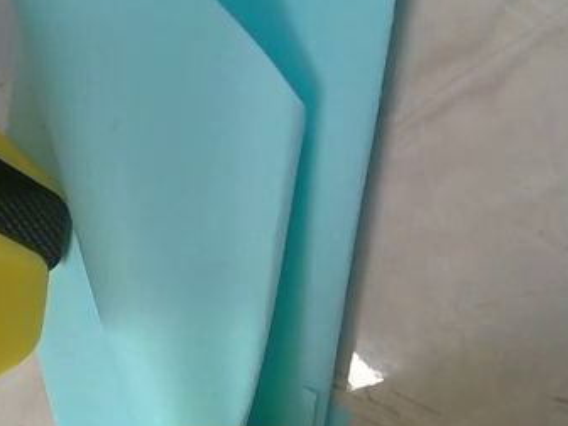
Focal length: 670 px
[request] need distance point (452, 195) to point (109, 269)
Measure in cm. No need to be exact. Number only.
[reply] 6
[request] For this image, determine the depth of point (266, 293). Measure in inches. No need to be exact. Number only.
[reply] 4
